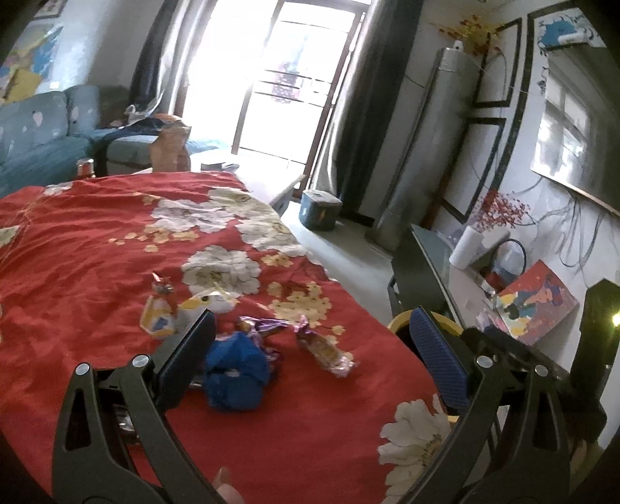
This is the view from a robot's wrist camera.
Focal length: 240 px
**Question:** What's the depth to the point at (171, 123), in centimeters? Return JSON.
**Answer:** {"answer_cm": 177.0}

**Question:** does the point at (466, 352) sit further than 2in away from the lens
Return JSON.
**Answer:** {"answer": true}

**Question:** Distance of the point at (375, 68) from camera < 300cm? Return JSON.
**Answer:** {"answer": true}

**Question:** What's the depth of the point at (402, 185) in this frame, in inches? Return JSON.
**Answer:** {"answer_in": 66.5}

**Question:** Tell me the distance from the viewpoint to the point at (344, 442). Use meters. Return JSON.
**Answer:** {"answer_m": 0.156}

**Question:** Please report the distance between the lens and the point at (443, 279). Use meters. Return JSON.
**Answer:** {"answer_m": 0.817}

